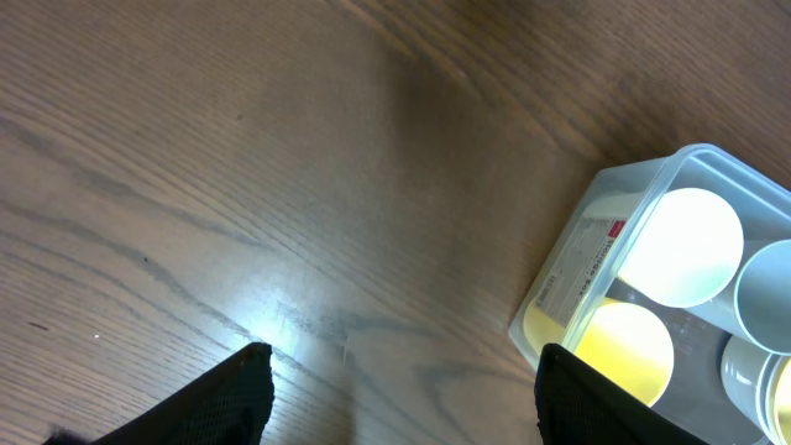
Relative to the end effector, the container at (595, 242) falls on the right.
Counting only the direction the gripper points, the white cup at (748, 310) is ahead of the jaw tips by 14.2 cm.
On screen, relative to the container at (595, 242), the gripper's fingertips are lower.
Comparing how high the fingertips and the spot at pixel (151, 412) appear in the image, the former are higher.
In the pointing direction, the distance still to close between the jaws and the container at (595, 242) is 16.5 cm.
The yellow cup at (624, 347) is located 22.1 cm from the end effector's fingertips.
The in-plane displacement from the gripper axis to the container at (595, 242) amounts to 13.2 cm right and 5.8 cm down.
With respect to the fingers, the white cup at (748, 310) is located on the right.
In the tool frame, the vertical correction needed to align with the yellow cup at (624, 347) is 11.2 cm down.
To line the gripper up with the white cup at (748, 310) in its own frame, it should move 23.4 cm right and 9.7 cm down.
